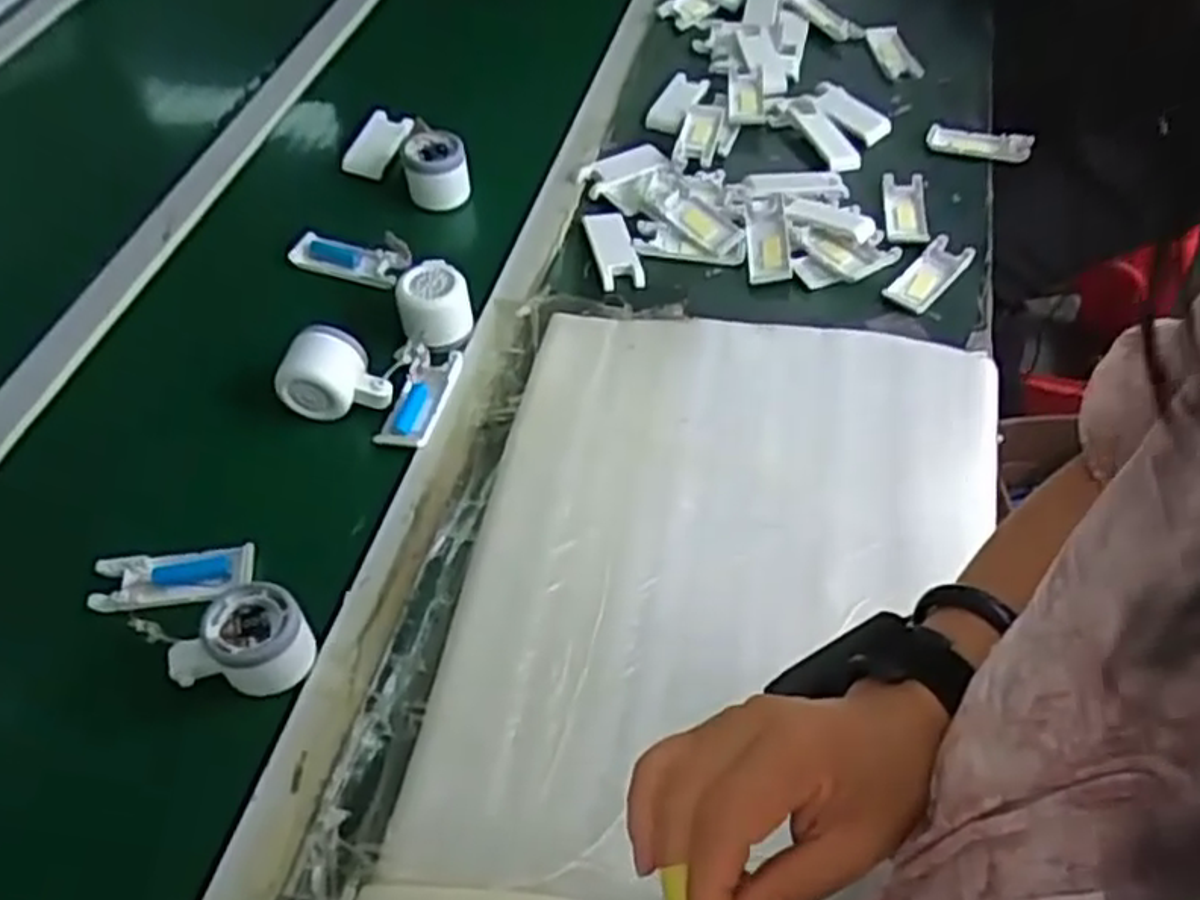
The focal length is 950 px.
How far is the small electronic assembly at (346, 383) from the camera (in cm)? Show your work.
Endpoints: (275, 371), (444, 403)
True size ~ 13.6 cm
Size in the image = sqrt((444 - 275)**2 + (403 - 371)**2) = 172 px
Depth = focal length * true size / size in the image = 950 * 13.6 / 172 = 75.1 cm
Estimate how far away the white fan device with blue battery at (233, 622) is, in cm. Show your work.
Endpoints: (87, 608), (302, 609)
True size ~ 14.3 cm
Size in the image = sqrt((302 - 87)**2 + (609 - 608)**2) = 215 px
Depth = focal length * true size / size in the image = 950 * 14.3 / 215 = 63.2 cm
